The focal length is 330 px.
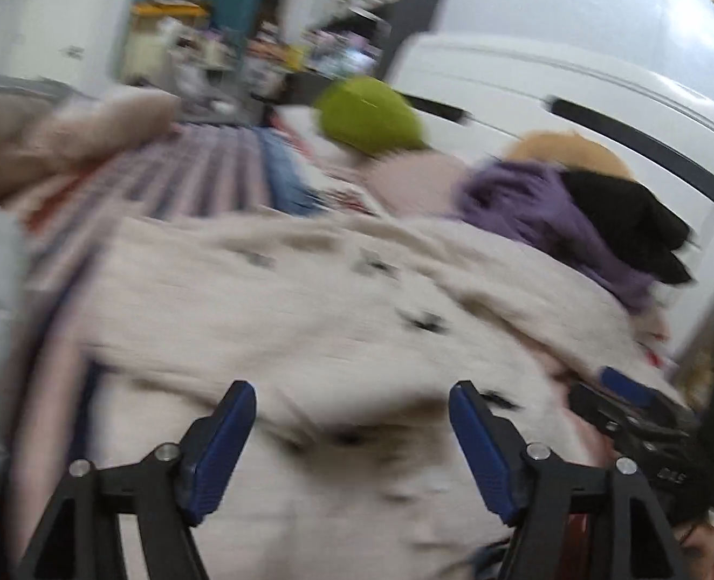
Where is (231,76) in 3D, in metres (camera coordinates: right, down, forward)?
(-1.051, -1.804, 2.209)

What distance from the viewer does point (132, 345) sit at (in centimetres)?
20.6

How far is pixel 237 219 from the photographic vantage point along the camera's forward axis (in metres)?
0.445

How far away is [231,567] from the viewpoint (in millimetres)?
118

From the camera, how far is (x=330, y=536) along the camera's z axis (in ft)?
0.493

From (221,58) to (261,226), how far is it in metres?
2.624

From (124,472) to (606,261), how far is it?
55.5 cm

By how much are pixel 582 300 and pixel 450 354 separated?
22.2cm

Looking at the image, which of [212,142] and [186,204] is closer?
[186,204]

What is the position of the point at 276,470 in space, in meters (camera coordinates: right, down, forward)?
(-0.048, 0.108, 0.173)

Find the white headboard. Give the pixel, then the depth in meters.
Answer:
(571, 96), 0.638 meters

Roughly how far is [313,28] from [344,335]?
3006mm

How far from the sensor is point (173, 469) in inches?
2.54

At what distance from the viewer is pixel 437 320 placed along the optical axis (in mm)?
360

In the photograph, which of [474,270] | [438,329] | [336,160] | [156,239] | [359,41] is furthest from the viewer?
[359,41]

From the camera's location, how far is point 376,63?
1347 mm

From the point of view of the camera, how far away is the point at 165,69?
130.2 cm

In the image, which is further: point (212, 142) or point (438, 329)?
point (212, 142)
